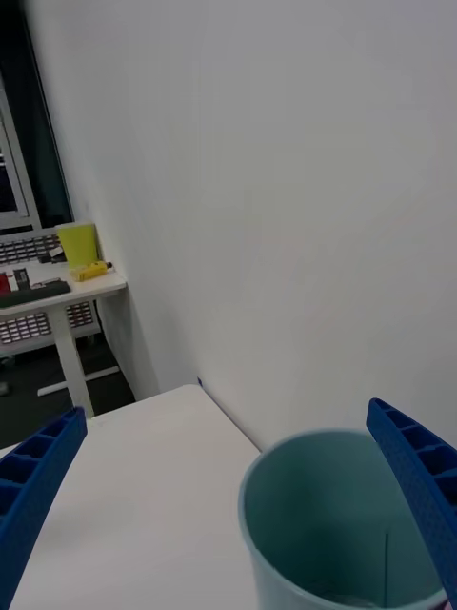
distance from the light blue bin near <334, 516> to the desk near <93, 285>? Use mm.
1408 mm
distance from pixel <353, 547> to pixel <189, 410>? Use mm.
482 mm
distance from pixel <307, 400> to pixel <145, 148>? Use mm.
690 mm
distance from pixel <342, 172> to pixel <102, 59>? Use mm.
1009 mm
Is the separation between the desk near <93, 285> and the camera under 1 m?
no
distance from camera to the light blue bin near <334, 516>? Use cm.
37.5 cm
